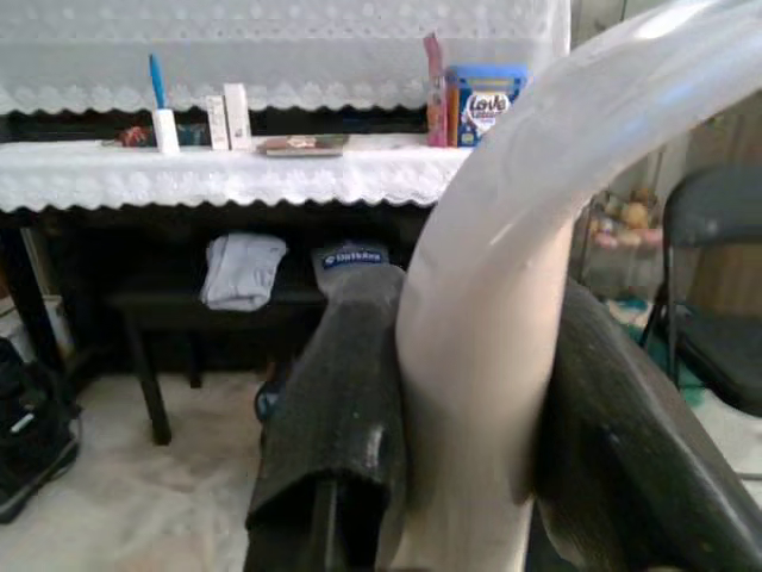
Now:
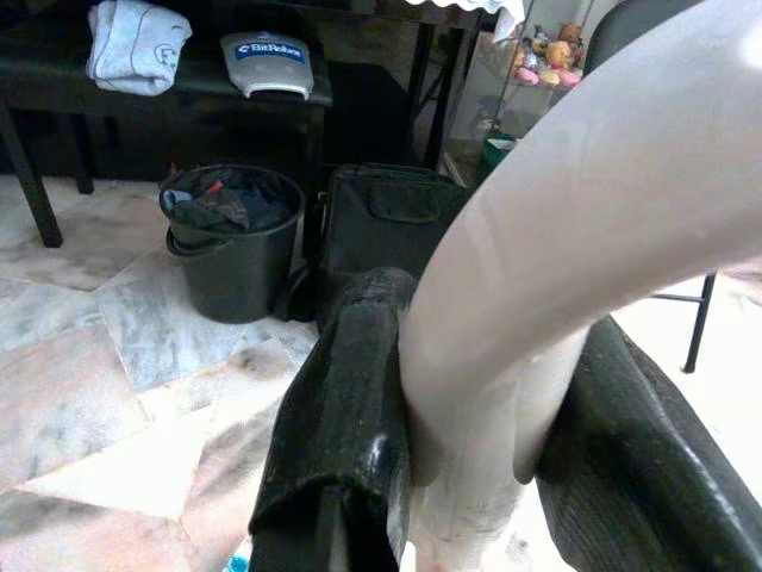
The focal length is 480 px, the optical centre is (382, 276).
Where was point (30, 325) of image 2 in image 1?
[134, 535]
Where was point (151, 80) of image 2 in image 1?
[251, 298]
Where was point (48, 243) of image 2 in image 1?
[158, 441]
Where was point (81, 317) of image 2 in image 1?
[180, 524]
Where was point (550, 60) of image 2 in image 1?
[627, 221]
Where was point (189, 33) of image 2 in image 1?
[284, 252]
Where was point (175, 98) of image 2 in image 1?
[271, 309]
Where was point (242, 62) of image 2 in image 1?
[328, 272]
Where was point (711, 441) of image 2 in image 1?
on the gripper
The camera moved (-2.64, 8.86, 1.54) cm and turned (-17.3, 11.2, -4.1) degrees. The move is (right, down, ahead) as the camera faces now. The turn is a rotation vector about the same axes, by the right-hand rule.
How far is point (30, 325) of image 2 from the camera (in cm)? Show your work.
In image 1: (134, 535)
Lens distortion: small
Without the rotation = (134, 535) rotated by (17.3, -11.2, 4.1) degrees = (22, 369)
Disparity in y = 369 − 325 = 44 px
Pixels from centre = 369 − 276 = 93 px
Depth = (focal length × move down − pixels from centre × move ahead) ÷ disparity = (480 × 8.86 − 93 × 1.54) ÷ 44 = (4252.8 − 143.22) ÷ 44 = 4109.58 ÷ 44 = 93.4 cm
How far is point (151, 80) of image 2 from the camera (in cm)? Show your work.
In image 1: (251, 298)
Lens distortion: small
Without the rotation = (251, 298) rotated by (17.3, -11.2, 4.1) degrees = (139, 131)
Disparity in y = 131 − 80 = 51 px
Pixels from centre = 131 − 276 = -145 px
Depth = (focal length × move down − pixels from centre × move ahead) ÷ disparity = (480 × 8.86 − (-145) × 1.54) ÷ 51 = (4252.8 − (-223.3)) ÷ 51 = 4476.1 ÷ 51 = 87.8 cm
